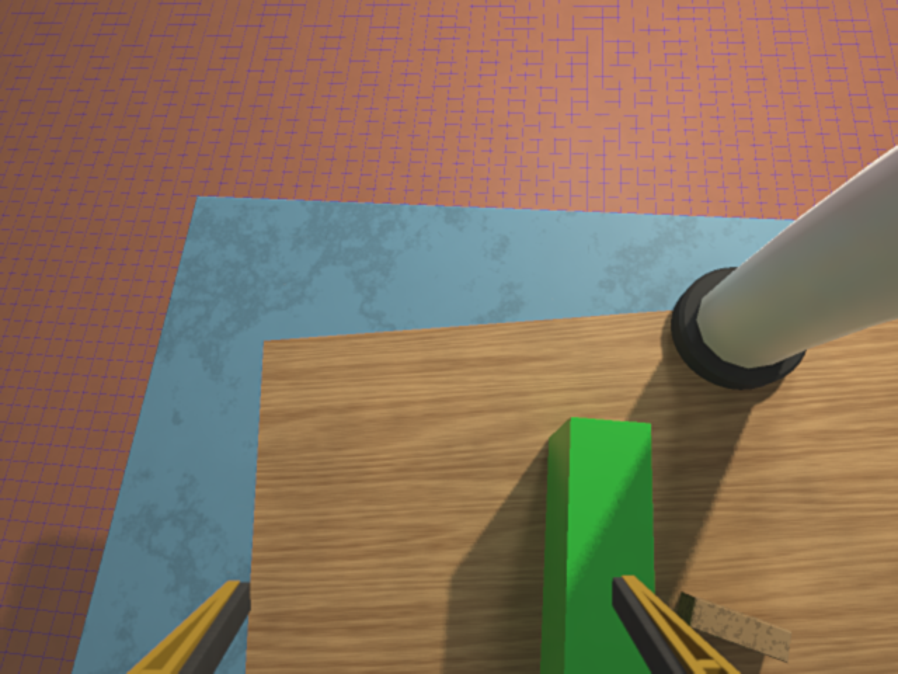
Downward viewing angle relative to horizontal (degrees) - 72 deg
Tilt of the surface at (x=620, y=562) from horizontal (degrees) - 0 deg
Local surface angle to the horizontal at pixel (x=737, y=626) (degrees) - 0 deg
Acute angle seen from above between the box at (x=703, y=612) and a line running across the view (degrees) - 19 deg
